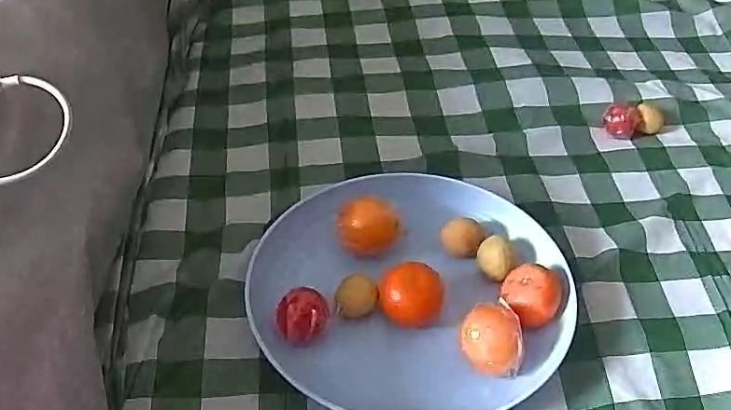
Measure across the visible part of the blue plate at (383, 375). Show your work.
True size ≈ 19.6 cm
Edge pixels: (246, 301), (577, 301)
Size in pixels = 577 - 246 = 331 px
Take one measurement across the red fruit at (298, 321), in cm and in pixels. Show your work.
True size ≈ 3.3 cm
Edge pixels: (288, 342), (314, 290)
Size in pixels = √((314 - 288)² + (342 - 290)²) = 58 px
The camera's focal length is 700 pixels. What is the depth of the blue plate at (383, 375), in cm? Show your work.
Depth = focal length · true size / size in pixels = 700 · 19.6 / 331 = 41.5 cm
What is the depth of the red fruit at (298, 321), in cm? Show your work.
Depth = focal length · true size / size in pixels = 700 · 3.3 / 58 = 39.8 cm
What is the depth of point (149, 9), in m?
0.531
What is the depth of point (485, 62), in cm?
58.3
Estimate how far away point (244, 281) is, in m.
0.406
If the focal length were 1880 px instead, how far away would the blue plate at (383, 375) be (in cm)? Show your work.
Depth = focal length · true size / size in pixels = 1880 · 19.6 / 331 = 111.3 cm
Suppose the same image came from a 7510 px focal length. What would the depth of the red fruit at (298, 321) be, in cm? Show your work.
Depth = focal length · true size / size in pixels = 7510 · 3.3 / 58 = 427.3 cm
